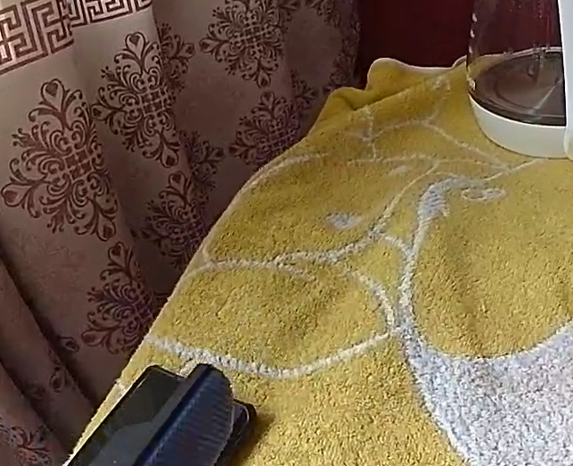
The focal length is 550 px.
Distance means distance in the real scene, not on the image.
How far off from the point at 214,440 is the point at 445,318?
200 millimetres

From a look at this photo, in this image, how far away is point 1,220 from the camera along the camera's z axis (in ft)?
1.429

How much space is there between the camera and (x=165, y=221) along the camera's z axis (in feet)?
2.073

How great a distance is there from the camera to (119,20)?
509 millimetres

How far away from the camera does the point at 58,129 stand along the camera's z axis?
43.4 centimetres

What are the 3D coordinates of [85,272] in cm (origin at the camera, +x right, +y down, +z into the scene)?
(-19.2, 3.7, 49.2)

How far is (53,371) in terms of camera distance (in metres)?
0.476

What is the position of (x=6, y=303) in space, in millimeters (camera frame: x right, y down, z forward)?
(-246, 60, 427)

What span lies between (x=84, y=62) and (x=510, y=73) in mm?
420

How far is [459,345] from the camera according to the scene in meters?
0.269

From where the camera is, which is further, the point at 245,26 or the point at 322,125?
the point at 245,26

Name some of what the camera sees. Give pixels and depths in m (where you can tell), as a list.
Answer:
- glass kettle (550,40)
- yellow towel-covered table (367,300): 0.309 m

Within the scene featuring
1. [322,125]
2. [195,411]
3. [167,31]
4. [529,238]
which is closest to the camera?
[195,411]

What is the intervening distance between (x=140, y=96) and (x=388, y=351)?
40.1cm

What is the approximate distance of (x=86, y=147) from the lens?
45.8 centimetres

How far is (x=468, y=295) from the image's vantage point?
0.295 metres

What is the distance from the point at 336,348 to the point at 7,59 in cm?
34.2

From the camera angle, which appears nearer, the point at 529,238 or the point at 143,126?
the point at 529,238
